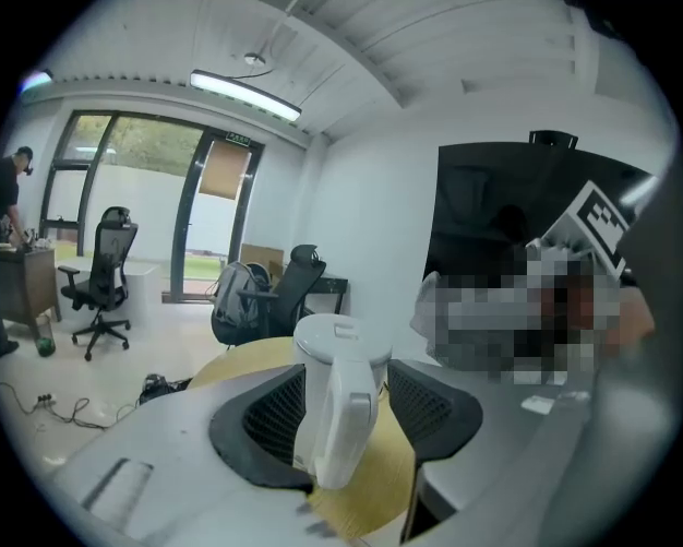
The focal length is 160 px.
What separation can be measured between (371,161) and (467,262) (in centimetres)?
147.1

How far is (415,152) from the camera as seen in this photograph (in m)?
1.150

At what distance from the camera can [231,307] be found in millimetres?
853

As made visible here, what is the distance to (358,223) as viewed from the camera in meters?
1.559

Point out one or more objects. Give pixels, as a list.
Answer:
- round flat lid (337, 332)

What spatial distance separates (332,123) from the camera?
1772 millimetres

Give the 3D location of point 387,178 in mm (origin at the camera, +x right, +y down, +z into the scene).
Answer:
(416, -859, 1343)

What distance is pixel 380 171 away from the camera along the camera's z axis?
4.622 feet

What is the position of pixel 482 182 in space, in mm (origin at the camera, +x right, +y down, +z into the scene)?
(570, -370, 496)

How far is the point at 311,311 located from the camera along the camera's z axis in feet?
6.042

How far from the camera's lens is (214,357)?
46.01 inches

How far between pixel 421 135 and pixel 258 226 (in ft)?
7.102

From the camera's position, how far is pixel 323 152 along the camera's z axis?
210.0cm

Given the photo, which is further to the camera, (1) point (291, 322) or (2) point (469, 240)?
(1) point (291, 322)

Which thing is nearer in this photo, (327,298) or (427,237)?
(427,237)

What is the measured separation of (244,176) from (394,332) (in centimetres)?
273.7

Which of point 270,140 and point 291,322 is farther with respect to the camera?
point 270,140

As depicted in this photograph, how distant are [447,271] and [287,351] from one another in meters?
0.671
